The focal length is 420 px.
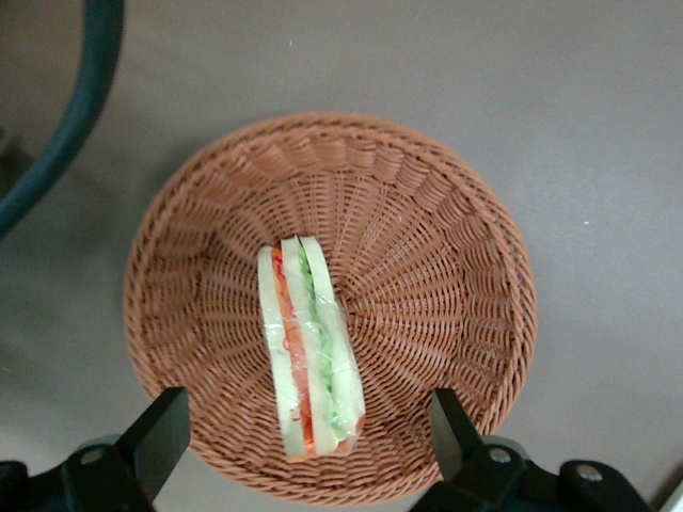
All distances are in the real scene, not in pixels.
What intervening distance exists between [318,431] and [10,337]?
0.313 metres

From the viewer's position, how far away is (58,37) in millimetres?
317

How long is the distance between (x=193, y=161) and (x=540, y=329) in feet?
0.976

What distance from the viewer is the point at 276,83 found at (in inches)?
12.45

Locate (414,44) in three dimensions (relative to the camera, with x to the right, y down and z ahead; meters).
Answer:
(0.052, -0.162, 0.306)

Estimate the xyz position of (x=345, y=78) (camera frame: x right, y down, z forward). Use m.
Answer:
(0.001, -0.139, 0.313)

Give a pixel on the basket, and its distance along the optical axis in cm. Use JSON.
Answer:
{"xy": [448, 267], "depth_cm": 32.1}

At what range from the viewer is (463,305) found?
0.328 meters

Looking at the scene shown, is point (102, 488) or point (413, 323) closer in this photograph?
point (102, 488)

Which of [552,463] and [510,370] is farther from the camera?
[552,463]

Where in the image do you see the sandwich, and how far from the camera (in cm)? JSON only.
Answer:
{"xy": [307, 352], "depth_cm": 26.0}

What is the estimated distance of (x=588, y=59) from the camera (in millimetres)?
302

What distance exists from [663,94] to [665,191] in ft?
0.235

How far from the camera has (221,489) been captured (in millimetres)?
389

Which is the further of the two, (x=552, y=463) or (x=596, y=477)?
(x=552, y=463)

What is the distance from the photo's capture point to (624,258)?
0.329m

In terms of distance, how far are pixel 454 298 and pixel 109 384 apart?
31.4 centimetres

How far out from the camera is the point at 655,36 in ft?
0.977

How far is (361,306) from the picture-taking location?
12.88 inches
